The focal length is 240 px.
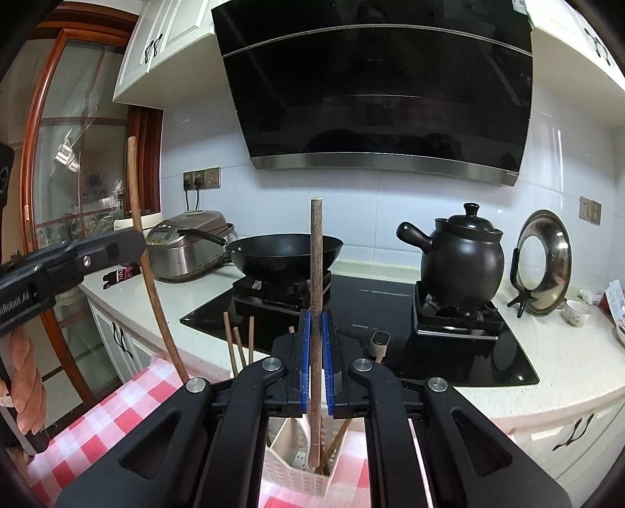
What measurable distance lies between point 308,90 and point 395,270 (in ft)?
2.137

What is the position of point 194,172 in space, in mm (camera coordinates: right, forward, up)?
(-586, 1024, 419)

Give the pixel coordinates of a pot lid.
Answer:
(542, 262)

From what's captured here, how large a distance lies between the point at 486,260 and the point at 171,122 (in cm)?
150.8

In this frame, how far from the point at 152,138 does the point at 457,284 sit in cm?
155.4

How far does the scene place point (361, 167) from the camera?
2.321 ft

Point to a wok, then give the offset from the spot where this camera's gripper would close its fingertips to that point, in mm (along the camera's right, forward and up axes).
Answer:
(283,258), offset (-65, 371, 36)

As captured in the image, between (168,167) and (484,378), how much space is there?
1.527 meters

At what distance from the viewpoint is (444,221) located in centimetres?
46.5

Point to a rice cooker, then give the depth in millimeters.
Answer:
(183,246), 715 millimeters

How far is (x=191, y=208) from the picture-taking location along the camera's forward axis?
3.545 ft

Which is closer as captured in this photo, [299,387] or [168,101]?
[299,387]

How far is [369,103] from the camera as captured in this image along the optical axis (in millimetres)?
547

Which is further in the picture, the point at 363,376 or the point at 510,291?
the point at 510,291

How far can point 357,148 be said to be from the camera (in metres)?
0.662

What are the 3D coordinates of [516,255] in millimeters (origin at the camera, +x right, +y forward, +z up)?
(557, 487, 8)

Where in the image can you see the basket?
(291, 466)

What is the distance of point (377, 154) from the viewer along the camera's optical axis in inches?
25.81

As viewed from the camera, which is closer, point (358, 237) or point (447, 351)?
point (447, 351)

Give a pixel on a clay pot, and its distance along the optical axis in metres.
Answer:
[460, 262], 0.426 metres

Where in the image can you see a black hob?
(391, 344)

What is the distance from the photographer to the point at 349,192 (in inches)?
32.46

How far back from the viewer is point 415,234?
0.483 meters
